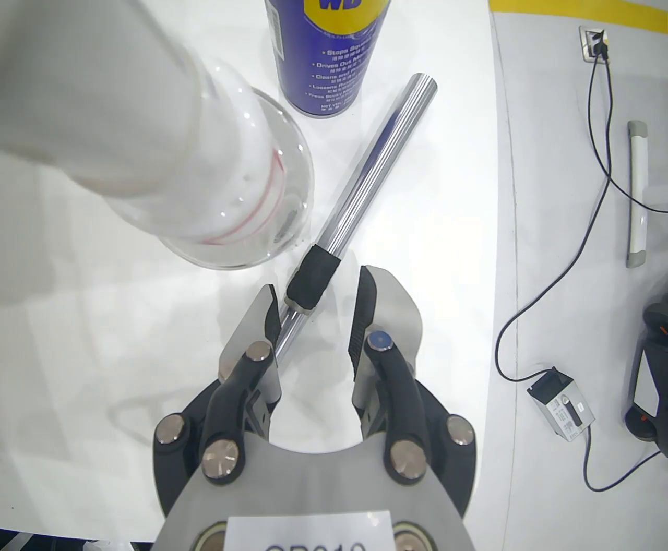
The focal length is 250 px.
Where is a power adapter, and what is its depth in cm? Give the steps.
Position in the image: (561, 409)
Opposite edges: (544, 416), (580, 390)
Size in pixels = √((580 − 544)² + (416 − 390)²) = 44 px
Real size ≈ 14.2 cm
Distance = focal length × real size / size in pixels = 250 × 14.2 / 44 = 80.7 cm
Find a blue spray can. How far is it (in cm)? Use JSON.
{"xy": [326, 52], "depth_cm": 8.5}
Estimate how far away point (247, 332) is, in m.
0.098
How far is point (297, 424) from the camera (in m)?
0.172
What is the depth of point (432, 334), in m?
0.166
